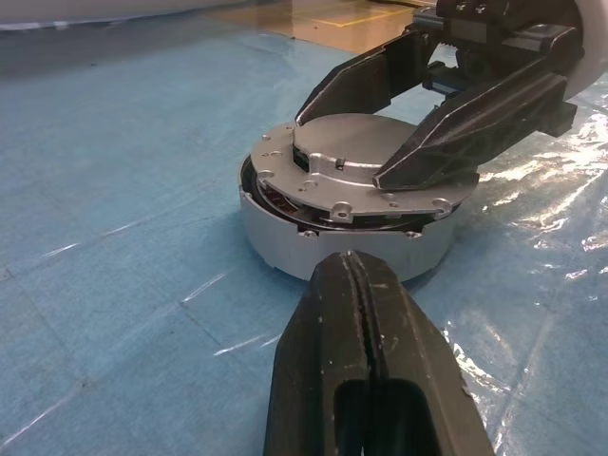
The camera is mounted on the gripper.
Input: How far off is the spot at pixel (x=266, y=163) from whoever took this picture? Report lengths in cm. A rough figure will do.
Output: 14 cm.
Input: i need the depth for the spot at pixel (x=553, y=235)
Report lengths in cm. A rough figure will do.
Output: 18 cm.
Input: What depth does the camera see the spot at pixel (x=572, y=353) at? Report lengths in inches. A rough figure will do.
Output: 5 in.
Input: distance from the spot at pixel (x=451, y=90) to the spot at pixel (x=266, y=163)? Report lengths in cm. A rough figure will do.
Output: 9 cm.
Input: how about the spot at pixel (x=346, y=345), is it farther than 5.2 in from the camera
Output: Nope.
